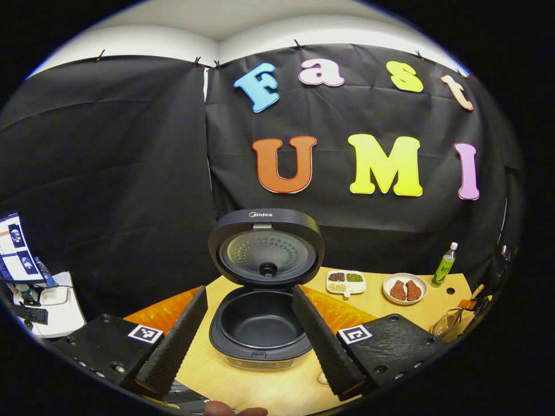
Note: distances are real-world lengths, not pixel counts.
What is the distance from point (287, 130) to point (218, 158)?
1.265ft

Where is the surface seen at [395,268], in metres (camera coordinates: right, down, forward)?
(0.595, 0.331, 0.739)

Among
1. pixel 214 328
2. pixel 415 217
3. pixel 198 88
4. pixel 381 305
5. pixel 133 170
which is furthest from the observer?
pixel 198 88

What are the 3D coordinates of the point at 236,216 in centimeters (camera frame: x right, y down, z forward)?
(-6.4, 1.6, 28.7)

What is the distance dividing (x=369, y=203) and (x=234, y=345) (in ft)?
2.451

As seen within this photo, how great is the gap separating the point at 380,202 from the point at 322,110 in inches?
20.42

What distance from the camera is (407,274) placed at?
55.7cm

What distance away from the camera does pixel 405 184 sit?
65.9 centimetres

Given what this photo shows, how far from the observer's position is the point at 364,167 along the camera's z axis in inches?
27.99

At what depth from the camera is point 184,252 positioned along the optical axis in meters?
0.812

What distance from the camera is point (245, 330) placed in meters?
0.338

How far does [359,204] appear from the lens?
0.748m

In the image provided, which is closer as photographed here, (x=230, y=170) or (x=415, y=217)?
(x=415, y=217)

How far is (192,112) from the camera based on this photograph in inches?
30.57

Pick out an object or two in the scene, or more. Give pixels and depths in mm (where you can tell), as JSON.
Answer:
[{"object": "lit screen", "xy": [9, 248]}, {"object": "rice cooker", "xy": [261, 323], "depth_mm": 364}, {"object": "pale wooden desk", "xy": [287, 390]}]

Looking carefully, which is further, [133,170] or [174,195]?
[174,195]

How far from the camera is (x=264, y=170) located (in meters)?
0.847

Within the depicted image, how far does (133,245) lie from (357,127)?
113.7 cm
